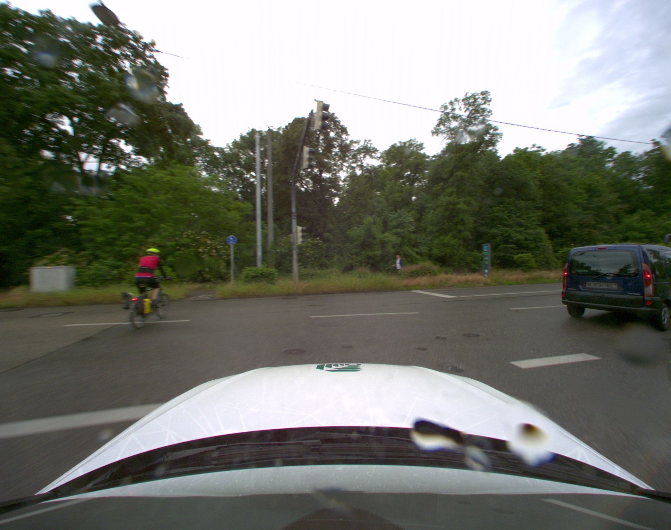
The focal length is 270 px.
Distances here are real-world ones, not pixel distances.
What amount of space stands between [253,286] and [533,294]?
11548 mm

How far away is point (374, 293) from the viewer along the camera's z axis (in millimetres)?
13083

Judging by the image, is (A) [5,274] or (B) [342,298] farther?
(A) [5,274]

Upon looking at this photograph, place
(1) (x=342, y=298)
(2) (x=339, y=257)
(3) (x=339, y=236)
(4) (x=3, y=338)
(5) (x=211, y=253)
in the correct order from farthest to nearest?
(3) (x=339, y=236), (2) (x=339, y=257), (5) (x=211, y=253), (1) (x=342, y=298), (4) (x=3, y=338)

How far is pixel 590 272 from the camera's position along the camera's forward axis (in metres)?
6.26

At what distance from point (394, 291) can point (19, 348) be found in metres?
12.1

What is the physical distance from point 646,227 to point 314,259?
3445 centimetres

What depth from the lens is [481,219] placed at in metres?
23.7

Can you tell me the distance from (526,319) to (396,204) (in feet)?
81.7

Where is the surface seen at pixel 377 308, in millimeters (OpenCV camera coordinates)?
(1244, 1285, 8163)

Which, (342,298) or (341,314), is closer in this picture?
(341,314)

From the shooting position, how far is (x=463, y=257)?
21882 millimetres

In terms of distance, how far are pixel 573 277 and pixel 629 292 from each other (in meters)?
0.98

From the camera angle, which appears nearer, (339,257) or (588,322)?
(588,322)

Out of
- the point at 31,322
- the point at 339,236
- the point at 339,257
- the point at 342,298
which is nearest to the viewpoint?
the point at 31,322

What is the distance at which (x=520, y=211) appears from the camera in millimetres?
24121

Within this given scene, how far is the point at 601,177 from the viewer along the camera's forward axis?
98.0 feet

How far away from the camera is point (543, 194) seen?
26809mm

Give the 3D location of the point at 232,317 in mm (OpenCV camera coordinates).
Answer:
(-2744, 1381, 7348)

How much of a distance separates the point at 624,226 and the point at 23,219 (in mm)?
48076

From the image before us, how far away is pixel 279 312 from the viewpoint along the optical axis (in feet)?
26.2

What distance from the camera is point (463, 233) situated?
69.5 feet

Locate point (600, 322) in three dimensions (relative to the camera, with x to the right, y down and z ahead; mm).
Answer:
(6089, 1309, 6341)
